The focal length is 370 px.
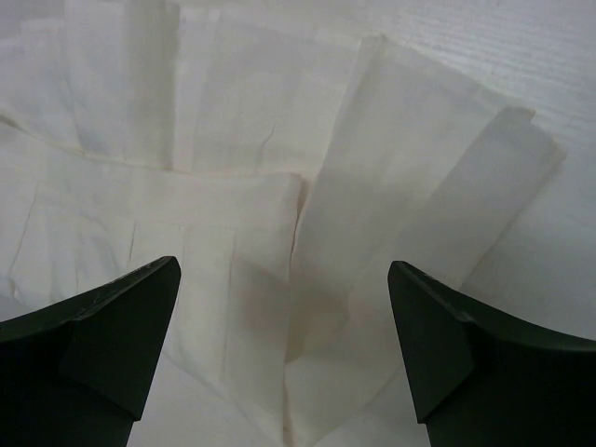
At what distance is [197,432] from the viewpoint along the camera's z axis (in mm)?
291

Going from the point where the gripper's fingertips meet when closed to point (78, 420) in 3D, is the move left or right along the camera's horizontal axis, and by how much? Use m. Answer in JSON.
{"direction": "left", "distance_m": 0.045}

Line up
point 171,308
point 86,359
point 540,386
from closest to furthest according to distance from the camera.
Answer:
point 540,386 → point 86,359 → point 171,308

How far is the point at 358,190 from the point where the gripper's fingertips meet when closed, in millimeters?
78

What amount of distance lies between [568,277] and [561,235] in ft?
0.068

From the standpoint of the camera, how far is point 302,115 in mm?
212

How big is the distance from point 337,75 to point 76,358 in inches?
7.06

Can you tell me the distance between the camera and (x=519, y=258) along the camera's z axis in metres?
0.176

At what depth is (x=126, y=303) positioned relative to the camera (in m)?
0.106

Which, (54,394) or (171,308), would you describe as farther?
(171,308)

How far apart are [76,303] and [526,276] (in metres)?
0.188

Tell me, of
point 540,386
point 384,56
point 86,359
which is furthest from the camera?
point 384,56

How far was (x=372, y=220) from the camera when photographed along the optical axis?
0.669 feet

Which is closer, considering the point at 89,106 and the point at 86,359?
the point at 86,359

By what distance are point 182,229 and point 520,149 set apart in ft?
0.702

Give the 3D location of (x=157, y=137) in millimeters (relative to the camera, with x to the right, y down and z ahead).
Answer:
(-101, -65, 260)

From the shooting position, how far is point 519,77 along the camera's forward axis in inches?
6.51

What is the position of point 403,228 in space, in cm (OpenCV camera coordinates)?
(5.7, 0.0, 19.8)

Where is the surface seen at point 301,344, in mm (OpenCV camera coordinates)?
(2, 76, 237)

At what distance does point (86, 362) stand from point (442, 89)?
184mm

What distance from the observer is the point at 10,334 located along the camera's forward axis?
0.071 meters

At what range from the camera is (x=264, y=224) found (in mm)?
234

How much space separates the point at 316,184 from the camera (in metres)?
0.215

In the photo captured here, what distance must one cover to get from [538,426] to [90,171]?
32.6 cm

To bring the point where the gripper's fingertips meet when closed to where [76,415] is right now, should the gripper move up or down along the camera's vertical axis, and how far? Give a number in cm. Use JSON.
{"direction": "down", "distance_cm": 2.7}

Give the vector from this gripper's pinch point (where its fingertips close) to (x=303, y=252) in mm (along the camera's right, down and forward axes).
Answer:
(9, -1, 76)

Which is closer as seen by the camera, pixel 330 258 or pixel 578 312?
pixel 578 312
